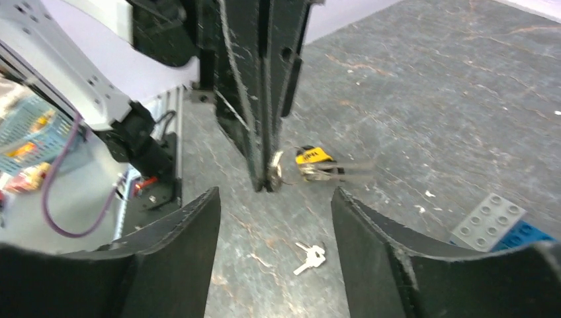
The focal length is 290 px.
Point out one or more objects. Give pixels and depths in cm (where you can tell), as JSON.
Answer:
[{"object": "small yellow padlock", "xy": [312, 156], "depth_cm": 42.8}, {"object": "ring", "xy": [276, 168]}]

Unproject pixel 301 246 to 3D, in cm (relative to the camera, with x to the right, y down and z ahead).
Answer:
(2.9, 11.2, 37.1)

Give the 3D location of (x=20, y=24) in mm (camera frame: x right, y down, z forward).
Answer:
(-306, -160, 337)

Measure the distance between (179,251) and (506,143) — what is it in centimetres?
43.0

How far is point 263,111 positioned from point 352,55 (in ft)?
1.677

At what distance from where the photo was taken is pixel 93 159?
2.263ft

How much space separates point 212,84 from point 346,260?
15.7 cm

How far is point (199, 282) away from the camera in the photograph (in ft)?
0.353

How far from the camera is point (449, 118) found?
1.381 ft

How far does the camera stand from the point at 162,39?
265mm

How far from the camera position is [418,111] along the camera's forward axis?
44.8cm

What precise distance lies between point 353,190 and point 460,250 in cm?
33.3

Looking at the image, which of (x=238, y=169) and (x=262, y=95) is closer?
(x=262, y=95)

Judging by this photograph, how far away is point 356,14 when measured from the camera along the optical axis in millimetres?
768

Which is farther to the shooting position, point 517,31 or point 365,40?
point 365,40

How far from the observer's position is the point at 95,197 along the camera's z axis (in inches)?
23.12

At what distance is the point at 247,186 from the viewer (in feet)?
1.538

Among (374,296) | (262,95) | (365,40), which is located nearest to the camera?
(374,296)
